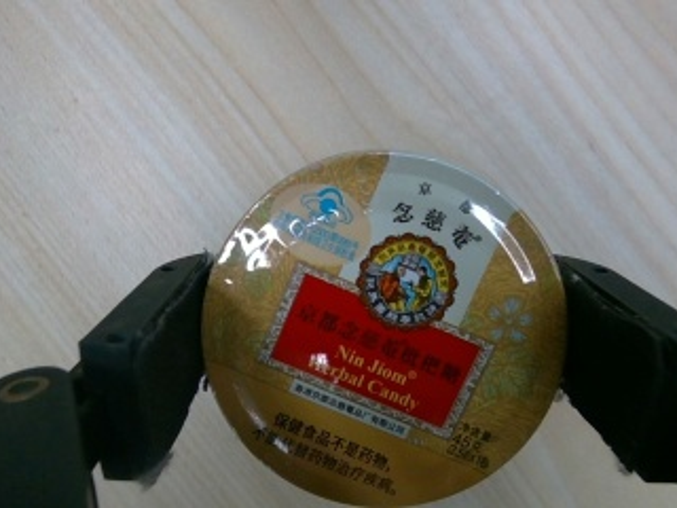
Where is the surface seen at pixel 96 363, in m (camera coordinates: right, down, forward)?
(-0.032, 0.015, 0.061)

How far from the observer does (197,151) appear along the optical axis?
132mm

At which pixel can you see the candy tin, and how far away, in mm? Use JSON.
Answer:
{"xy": [383, 327], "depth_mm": 76}

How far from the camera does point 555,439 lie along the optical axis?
13.6 centimetres

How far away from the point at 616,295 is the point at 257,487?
0.366 ft

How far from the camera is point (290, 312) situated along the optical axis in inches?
2.99

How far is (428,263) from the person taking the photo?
75mm

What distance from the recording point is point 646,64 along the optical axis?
0.431 ft

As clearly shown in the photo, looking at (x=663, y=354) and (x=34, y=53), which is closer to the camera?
(x=663, y=354)

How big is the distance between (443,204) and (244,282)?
0.114 ft

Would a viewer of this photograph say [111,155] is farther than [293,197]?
Yes

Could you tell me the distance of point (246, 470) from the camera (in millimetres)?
135

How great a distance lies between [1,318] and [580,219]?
172mm

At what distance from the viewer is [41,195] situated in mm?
133

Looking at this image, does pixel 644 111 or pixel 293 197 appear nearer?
pixel 293 197

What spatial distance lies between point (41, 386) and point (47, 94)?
104 millimetres

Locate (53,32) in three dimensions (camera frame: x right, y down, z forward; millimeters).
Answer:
(-81, -63, 130)

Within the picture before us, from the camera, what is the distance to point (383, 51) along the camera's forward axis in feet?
0.430
